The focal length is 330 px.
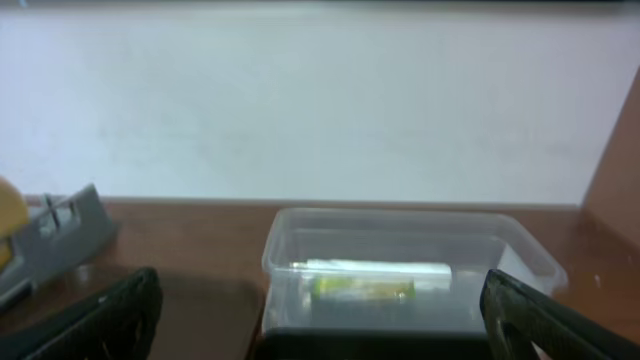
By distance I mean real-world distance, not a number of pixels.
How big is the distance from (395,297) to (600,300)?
0.959 feet

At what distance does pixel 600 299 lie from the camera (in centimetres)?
44.5

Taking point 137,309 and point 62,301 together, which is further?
point 62,301

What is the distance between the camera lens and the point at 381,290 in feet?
1.370

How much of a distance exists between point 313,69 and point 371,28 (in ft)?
0.395

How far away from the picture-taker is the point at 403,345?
0.346 m

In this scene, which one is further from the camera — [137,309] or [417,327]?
[417,327]

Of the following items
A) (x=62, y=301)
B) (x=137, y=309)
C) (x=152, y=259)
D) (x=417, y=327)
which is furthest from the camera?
(x=152, y=259)

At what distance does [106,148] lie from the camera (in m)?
0.645

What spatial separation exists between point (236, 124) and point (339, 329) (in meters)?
0.414

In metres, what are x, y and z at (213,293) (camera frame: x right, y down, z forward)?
(-0.140, 0.156, 0.438)

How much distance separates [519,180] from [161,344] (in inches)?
27.16

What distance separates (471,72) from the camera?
1.905 ft

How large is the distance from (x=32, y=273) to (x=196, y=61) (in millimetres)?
400

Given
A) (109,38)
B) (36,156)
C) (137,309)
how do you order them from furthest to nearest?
(36,156) → (109,38) → (137,309)

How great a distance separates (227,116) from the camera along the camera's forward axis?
0.616 meters

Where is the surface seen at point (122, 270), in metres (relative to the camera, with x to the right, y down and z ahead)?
(-0.287, 0.136, 0.474)

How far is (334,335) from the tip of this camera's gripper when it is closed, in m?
0.283

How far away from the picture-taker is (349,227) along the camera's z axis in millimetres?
448

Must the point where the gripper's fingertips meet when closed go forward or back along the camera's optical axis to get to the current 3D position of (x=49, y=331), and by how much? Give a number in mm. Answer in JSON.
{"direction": "back", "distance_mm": 35}

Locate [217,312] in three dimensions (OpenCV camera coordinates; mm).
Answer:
(-126, 170, 408)

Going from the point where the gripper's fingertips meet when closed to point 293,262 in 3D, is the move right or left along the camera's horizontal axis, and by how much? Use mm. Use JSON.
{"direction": "left", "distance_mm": 34}

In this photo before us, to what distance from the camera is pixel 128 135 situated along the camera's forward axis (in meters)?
0.633

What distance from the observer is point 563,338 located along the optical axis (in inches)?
2.52

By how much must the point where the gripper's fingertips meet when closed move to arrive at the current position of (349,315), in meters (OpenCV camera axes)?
(0.040, 0.134, 0.303)

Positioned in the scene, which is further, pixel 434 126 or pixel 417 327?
pixel 434 126

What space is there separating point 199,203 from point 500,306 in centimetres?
66.0
